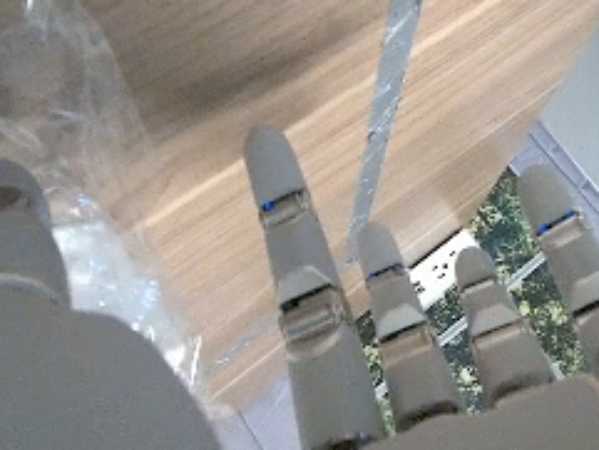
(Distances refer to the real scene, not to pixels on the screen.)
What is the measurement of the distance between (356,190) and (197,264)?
11.2cm

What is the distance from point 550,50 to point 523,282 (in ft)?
1.378

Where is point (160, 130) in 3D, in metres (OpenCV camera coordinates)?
(-0.043, -0.027, 0.184)

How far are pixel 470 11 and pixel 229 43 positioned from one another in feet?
0.437

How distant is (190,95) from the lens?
18.0 cm

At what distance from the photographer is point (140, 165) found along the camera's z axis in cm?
19.0

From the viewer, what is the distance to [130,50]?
153 mm

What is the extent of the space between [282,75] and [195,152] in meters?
0.040

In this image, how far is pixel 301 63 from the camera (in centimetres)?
20.5

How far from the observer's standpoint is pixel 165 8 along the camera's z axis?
5.88 inches

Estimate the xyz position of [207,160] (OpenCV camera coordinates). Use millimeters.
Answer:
(-33, -21, 213)

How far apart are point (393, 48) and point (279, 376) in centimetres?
50.0

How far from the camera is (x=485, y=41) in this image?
292 millimetres

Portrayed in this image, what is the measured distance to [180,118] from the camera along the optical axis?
0.185m

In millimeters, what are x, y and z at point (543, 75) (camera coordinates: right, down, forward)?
(184, -102, 409)

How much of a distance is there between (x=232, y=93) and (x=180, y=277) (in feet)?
0.365

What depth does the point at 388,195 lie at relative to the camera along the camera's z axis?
39.2 cm

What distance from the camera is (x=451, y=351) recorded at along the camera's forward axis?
2.320ft
